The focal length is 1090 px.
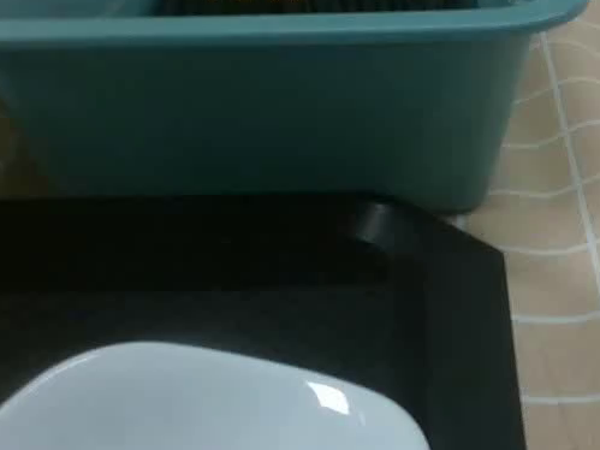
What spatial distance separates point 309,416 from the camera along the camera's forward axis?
291mm

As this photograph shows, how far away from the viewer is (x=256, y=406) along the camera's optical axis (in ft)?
0.982

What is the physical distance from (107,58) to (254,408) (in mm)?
140

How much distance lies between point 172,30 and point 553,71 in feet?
0.721

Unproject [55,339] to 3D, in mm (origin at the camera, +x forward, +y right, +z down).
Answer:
(378, -82, 39)

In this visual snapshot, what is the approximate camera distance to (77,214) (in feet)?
1.381

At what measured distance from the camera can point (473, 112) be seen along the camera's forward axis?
1.263ft

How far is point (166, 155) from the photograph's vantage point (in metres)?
0.414

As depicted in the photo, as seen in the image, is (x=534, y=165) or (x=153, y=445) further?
(x=534, y=165)

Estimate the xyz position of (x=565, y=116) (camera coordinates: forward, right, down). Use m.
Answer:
(0.476, 0.117, -0.048)

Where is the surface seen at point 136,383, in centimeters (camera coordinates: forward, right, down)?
(30.9, -4.6, 4.4)

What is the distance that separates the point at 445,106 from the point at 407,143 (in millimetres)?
23

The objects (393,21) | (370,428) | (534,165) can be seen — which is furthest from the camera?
(534,165)

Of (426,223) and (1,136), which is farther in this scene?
(1,136)

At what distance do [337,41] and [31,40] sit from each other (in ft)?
0.319

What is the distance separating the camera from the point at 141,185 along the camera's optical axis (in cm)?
42.9

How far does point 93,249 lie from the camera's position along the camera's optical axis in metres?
0.415

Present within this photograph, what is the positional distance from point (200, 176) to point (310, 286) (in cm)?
6.6

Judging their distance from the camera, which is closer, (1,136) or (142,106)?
(142,106)

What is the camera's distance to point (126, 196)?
1.391ft

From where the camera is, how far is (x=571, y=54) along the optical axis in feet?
1.731

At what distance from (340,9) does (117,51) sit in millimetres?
213

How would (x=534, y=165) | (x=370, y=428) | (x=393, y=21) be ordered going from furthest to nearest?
(x=534, y=165), (x=393, y=21), (x=370, y=428)
